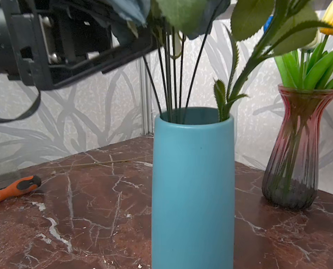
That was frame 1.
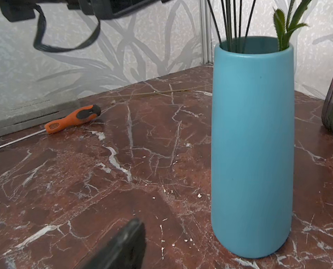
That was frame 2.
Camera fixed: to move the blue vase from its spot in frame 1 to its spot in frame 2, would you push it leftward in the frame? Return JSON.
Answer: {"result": "no"}
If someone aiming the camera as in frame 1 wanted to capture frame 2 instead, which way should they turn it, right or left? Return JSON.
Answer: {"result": "left"}
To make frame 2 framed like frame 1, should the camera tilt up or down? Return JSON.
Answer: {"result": "up"}
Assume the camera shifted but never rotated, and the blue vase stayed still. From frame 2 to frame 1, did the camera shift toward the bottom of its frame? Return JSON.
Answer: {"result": "no"}
